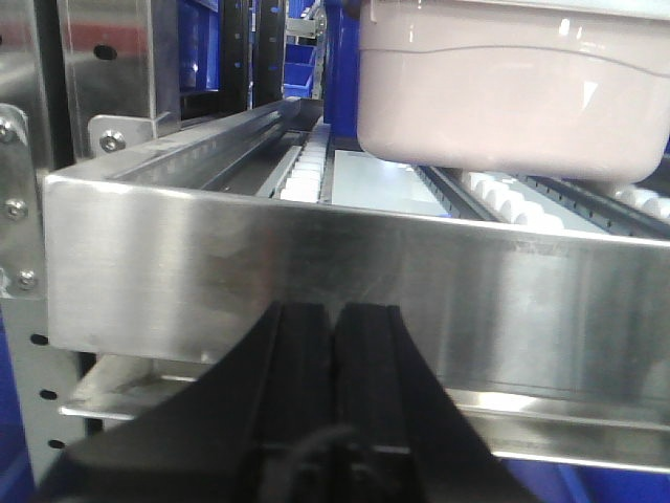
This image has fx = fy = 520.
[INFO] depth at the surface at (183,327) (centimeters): 20.0
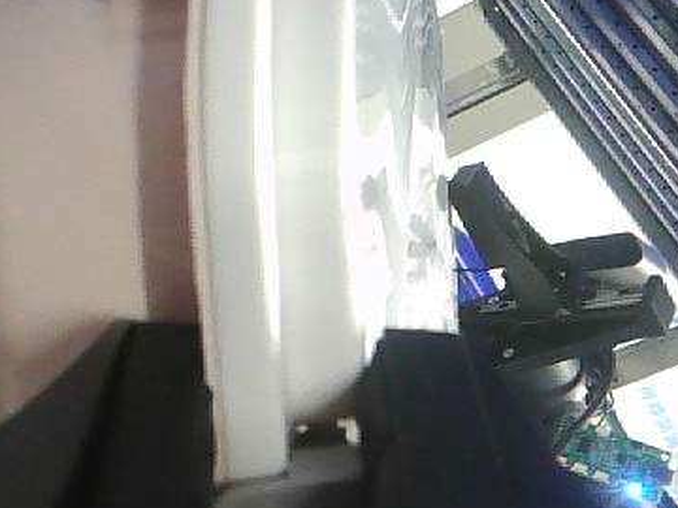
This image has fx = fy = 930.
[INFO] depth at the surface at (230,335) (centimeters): 10.0
